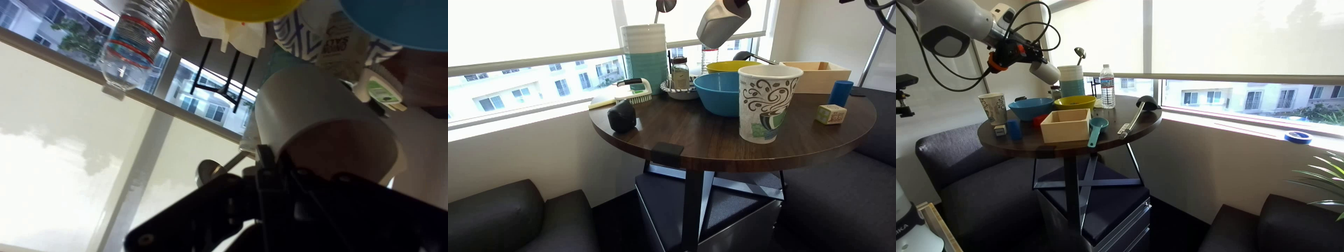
- What's the straight distance from the plain white cup at pixel (304, 101) over to the point at (143, 76)? Round it. Say it as you would aloud.
- twenty-five centimetres
- What's the spatial distance between the point at (405, 103) and the point at (234, 17)? Round it. Say it as you would aloud.
- thirty-nine centimetres
- I want to know how far the point at (137, 209) is from the point at (101, 203). Round it. Say it as you would aloud.
- thirteen centimetres
- I'm checking: the plain white cup at pixel (304, 101) further than 10 centimetres from the camera? (yes/no)
- yes
- Of the point at (137, 209) and the point at (234, 17), which has the smaller depth?
- the point at (234, 17)
- Where along the depth axis is the point at (405, 103), counting from the camera? Round it. Say it as you would aloud.
- forty-nine centimetres
- Not the pixel distance, the real one: how far is the point at (15, 101) from the point at (409, 180)? Round it. Say it as you would aloud.
- one hundred sixty-nine centimetres
